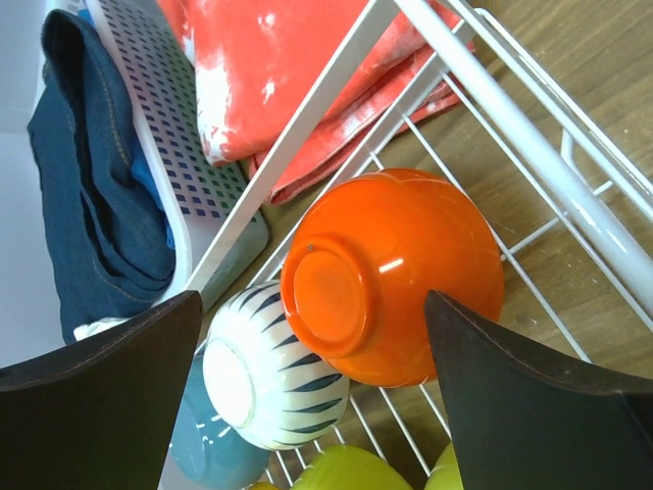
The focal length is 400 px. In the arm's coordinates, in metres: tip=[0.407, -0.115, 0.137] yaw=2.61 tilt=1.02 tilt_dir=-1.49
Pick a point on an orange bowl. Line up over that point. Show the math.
Orange bowl: pixel (395, 235)
Spot straight below the gripper: (342, 293)
Gap right in the image ≈ 0.016 m
Gap up in the image ≈ 0.024 m
Image right, in the arm's axes = (cos(yaw), sin(yaw)) = (cos(2.61), sin(2.61)) = (-0.862, 0.507)
Image up, in the arm's axes = (-sin(yaw), cos(yaw)) = (-0.507, -0.862)
Move = gap right × image right + gap up × image up = 0.016 × (-0.862, 0.507) + 0.024 × (-0.507, -0.862) = (-0.026, -0.013) m
Target = tip + move = (0.407, -0.115) + (-0.026, -0.013) = (0.381, -0.128) m
Length of the move = √((-0.026)² + (-0.013)²) = 0.029 m
Lined up to begin with (within 0.02 m)? 0.029 ≥ 0.02, so no
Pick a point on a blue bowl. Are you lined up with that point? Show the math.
Blue bowl: pixel (209, 451)
Spot straight below the gripper: (342, 293)
Gap right in the image ≈ -0.149 m
Gap up in the image ≈ -0.145 m
Image right, in the arm's axes = (cos(yaw), sin(yaw)) = (cos(2.61), sin(2.61)) = (-0.862, 0.507)
Image up, in the arm's axes = (-sin(yaw), cos(yaw)) = (-0.507, -0.862)
Move = gap right × image right + gap up × image up = -0.149 × (-0.862, 0.507) + (-0.145) × (-0.507, -0.862) = (0.202, 0.049) m
Target = tip + move = (0.407, -0.115) + (0.202, 0.049) = (0.609, -0.066) m
Length of the move = √(0.202² + 0.049²) = 0.208 m
Lined up (within 0.02 m)? 0.208 ≥ 0.02, so no
